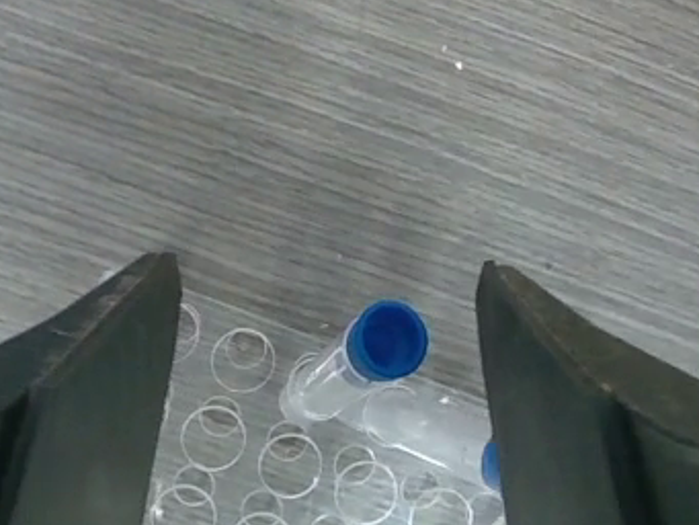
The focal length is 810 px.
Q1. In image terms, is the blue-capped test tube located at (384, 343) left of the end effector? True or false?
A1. false

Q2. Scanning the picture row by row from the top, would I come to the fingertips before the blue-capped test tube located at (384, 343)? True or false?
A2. true

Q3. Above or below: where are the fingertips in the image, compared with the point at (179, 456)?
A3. above

